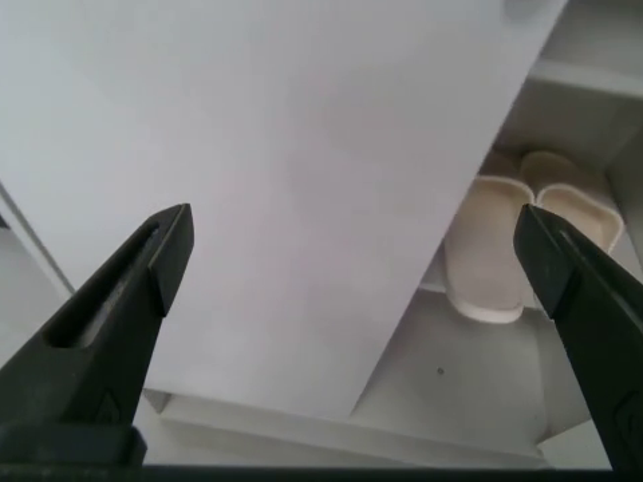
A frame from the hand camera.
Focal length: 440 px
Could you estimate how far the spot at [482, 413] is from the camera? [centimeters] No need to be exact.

56

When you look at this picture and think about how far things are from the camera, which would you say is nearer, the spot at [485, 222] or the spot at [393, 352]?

spot at [485, 222]

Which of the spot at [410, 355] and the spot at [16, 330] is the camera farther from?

spot at [16, 330]

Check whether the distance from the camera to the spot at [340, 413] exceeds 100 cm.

No

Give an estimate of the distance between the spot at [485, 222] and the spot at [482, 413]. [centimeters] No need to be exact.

26

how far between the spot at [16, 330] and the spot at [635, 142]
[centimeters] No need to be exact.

97

